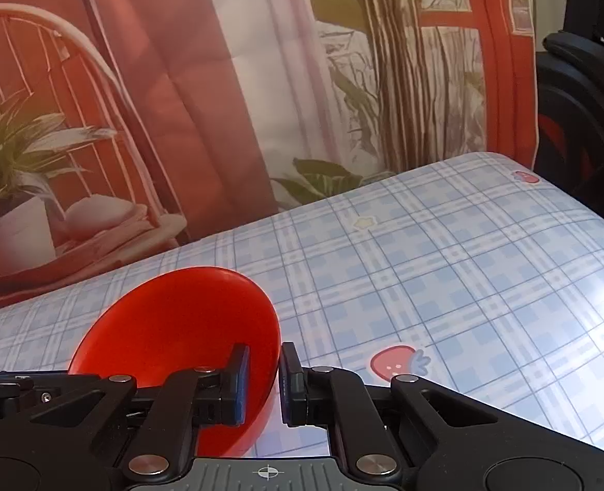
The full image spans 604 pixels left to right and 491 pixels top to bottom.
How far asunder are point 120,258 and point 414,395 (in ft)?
1.476

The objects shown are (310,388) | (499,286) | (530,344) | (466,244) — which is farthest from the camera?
(466,244)

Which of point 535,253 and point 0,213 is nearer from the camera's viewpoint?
point 535,253

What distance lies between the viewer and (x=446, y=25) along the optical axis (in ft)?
1.206

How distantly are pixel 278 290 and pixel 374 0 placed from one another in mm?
314

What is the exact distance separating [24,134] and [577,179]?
30.26 inches

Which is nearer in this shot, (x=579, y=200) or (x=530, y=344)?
(x=530, y=344)

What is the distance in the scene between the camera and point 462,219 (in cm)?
27.5

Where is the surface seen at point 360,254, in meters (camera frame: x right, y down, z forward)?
(0.041, 0.006, 0.271)

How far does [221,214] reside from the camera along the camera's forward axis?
1.533 ft

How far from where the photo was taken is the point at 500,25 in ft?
1.230

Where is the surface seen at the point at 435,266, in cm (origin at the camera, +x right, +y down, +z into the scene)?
(8.8, 1.3, 24.3)

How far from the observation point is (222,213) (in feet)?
1.529

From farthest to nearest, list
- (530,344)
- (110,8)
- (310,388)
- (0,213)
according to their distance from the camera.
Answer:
(0,213), (110,8), (530,344), (310,388)

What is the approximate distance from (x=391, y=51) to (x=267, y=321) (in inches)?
13.93

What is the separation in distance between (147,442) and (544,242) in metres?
0.268

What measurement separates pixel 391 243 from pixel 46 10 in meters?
0.384

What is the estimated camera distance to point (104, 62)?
0.320 m

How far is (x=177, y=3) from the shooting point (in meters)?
0.307

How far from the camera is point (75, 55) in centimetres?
30.4

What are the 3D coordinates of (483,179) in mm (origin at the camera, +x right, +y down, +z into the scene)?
(160, -59, 311)

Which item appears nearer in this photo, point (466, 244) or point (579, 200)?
point (466, 244)

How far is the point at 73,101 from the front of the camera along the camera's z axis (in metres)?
0.332
